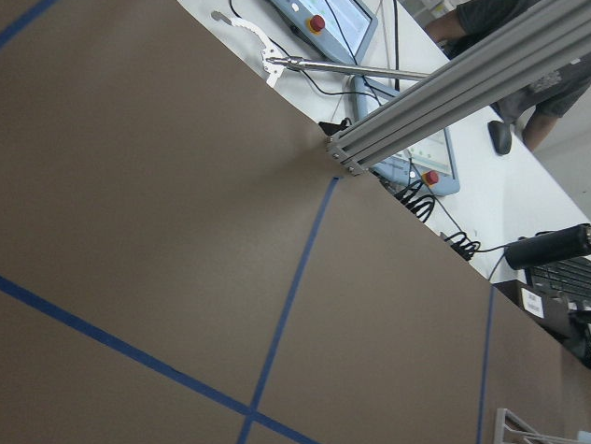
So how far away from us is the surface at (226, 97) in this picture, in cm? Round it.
roughly 56 cm
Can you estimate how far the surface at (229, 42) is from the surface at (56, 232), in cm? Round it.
roughly 47 cm
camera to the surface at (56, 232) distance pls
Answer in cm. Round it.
roughly 40 cm
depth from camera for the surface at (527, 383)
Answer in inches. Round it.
roughly 31 in
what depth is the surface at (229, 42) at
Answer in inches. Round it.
roughly 29 in
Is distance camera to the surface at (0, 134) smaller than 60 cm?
yes
